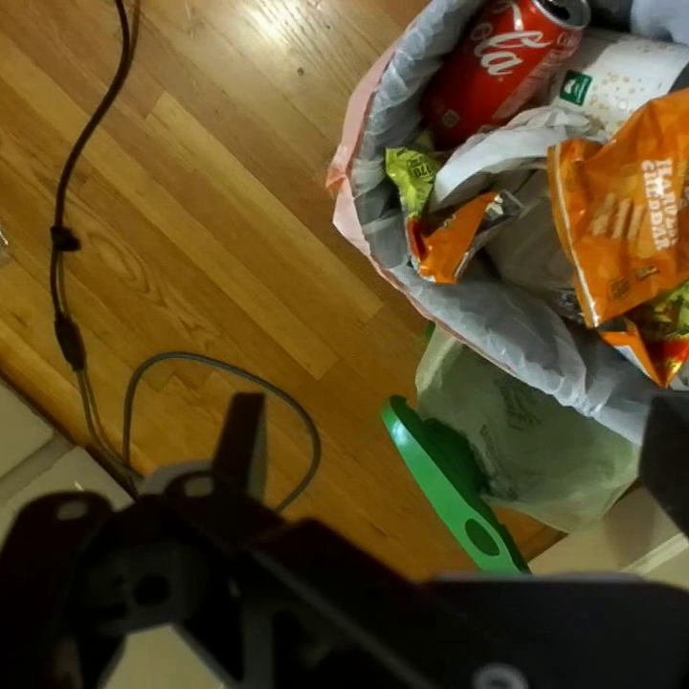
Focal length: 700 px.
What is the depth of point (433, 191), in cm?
47.0
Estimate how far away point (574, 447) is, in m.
0.79
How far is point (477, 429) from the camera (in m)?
0.82
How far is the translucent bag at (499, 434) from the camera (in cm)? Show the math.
Actual span: about 25.9 cm
Opposite edges: (415, 385), (615, 503)
Span in pixels = sqrt((615 - 415)^2 + (503 - 385)^2) = 232 px
Distance = focal length * actual span / span in pixels = 700 * 25.9 / 232 = 78.1 cm
